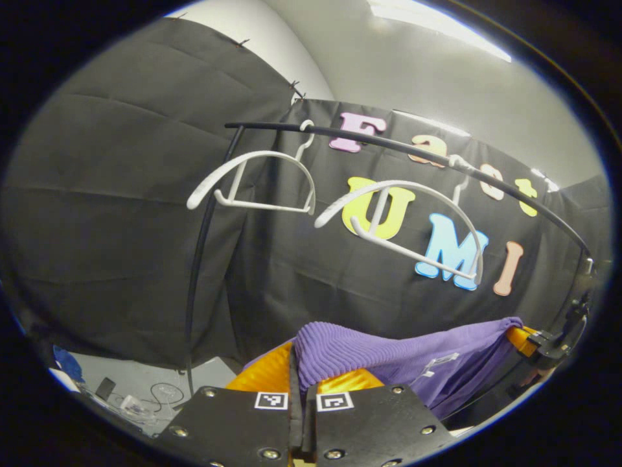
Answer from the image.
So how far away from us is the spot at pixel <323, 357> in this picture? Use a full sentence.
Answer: The z-distance from the camera to the spot at pixel <323, 357> is 0.094 m.
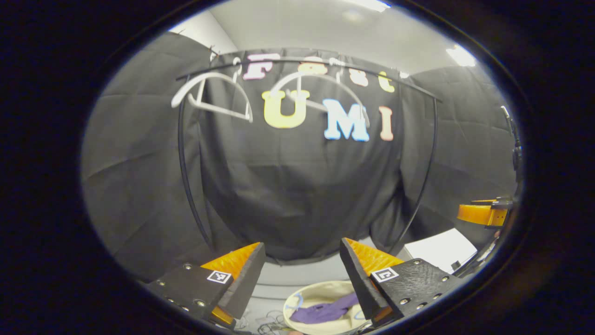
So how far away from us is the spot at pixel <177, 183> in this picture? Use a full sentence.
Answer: The z-distance from the camera to the spot at pixel <177, 183> is 0.655 m.
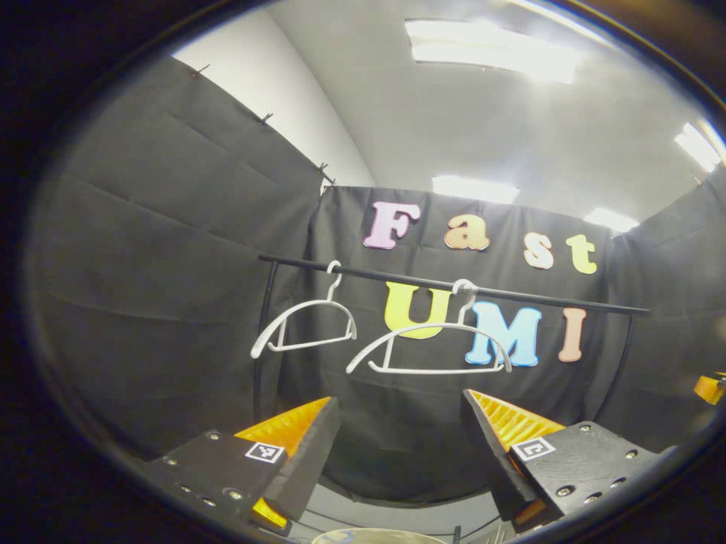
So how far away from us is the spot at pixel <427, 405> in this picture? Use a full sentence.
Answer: The z-distance from the camera to the spot at pixel <427, 405> is 0.857 m.
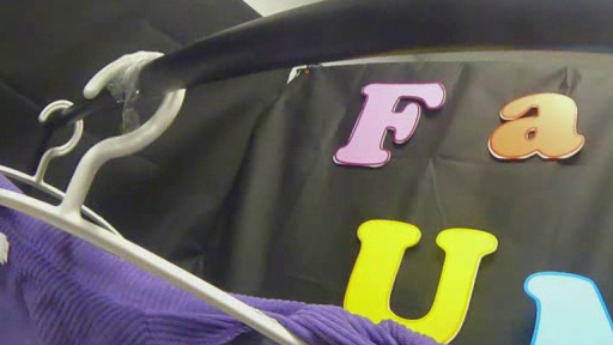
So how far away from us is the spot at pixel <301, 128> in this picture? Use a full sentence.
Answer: The z-distance from the camera to the spot at pixel <301, 128> is 1.298 m.
